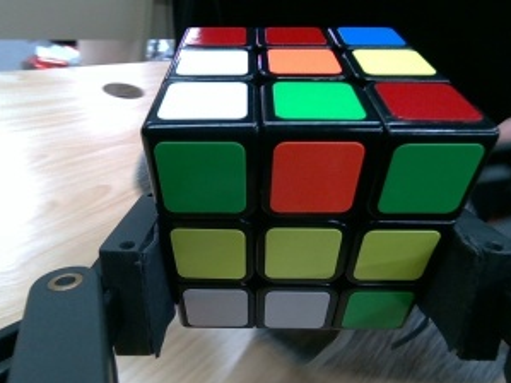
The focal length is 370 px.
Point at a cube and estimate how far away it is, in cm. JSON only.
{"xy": [315, 175], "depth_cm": 7.1}
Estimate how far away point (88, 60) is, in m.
1.998
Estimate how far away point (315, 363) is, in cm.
21.3
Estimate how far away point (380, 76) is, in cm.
7.8
